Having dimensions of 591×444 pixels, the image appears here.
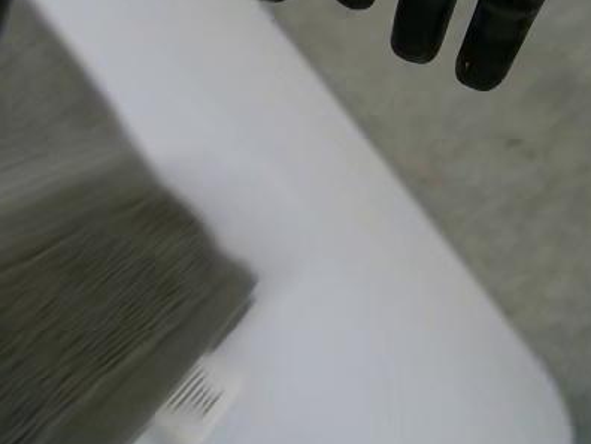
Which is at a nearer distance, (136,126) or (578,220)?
(136,126)

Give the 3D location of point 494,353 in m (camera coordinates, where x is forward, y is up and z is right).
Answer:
(0.545, -0.117, 0.177)

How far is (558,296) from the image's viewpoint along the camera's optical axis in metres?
0.586

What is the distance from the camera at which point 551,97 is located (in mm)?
535

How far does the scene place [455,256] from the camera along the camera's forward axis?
0.606m

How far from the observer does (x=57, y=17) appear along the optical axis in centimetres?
35.3

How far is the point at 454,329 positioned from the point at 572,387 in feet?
0.602

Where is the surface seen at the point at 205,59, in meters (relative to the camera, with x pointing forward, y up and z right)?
(0.456, 0.128, -0.071)

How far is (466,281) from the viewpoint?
0.592 metres

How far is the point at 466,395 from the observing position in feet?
1.527

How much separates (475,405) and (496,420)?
0.028 m

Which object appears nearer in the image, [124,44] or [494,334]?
[124,44]

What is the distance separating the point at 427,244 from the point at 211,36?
0.911ft

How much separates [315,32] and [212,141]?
0.240 meters

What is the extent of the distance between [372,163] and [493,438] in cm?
26.2

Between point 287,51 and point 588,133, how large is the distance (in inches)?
11.20

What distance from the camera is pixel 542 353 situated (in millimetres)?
610

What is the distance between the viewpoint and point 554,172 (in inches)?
21.79

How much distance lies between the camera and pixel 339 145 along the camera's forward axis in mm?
552

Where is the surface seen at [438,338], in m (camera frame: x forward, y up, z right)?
(0.483, -0.093, 0.113)
